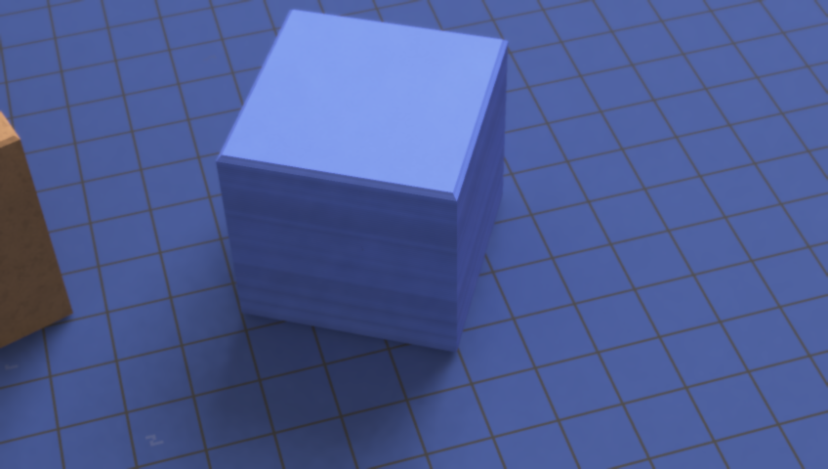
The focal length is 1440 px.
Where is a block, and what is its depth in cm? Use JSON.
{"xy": [367, 177], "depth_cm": 28.1}
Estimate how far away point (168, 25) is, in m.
0.392
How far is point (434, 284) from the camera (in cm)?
29.7
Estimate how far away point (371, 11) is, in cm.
39.4
